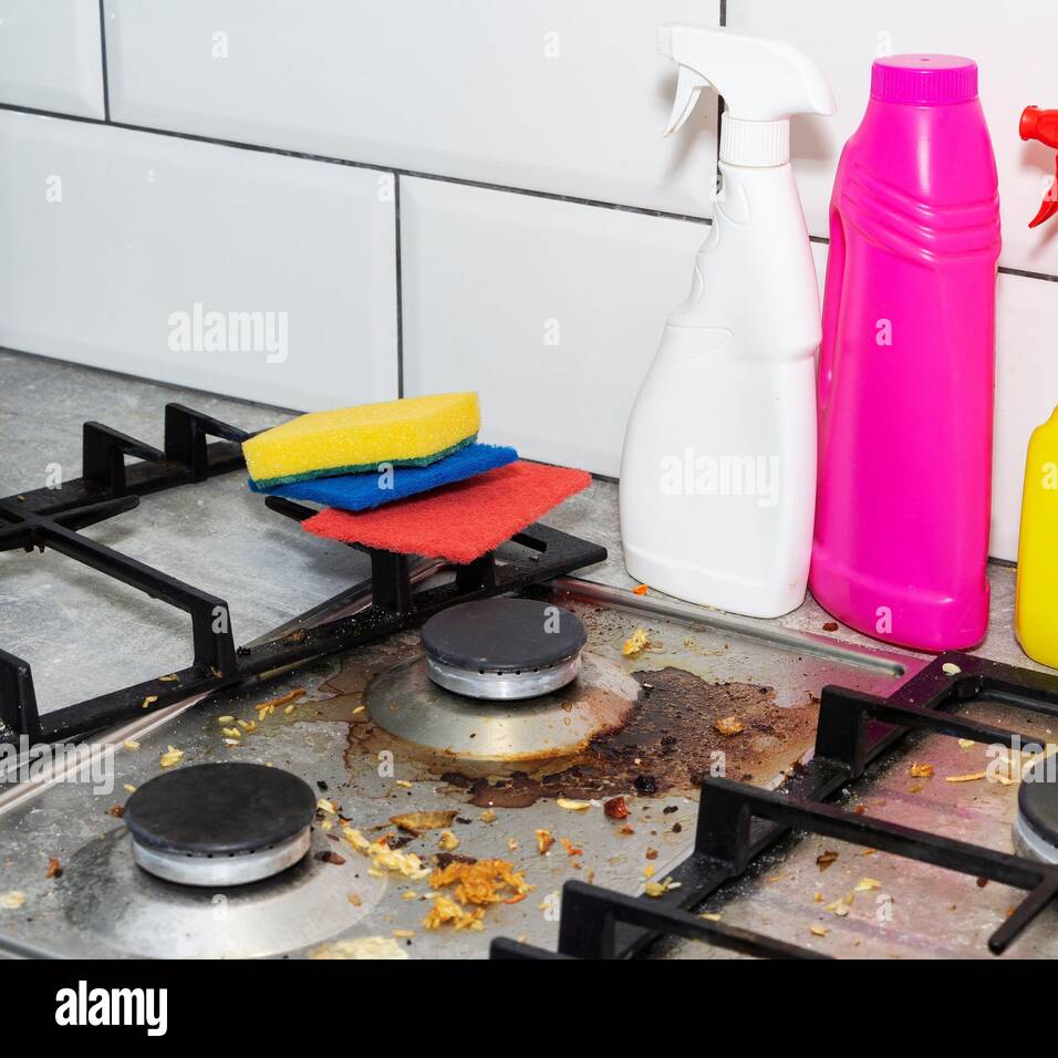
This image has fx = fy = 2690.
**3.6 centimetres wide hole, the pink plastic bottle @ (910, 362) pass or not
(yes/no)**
no

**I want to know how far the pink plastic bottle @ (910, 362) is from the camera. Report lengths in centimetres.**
approximately 122.6 centimetres

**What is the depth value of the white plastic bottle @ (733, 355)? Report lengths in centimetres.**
approximately 126.8 centimetres

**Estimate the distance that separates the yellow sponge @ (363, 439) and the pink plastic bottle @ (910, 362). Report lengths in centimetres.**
approximately 25.5 centimetres

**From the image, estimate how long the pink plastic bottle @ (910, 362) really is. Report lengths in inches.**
approximately 10.6 inches

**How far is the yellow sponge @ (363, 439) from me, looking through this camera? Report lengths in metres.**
approximately 1.243 metres

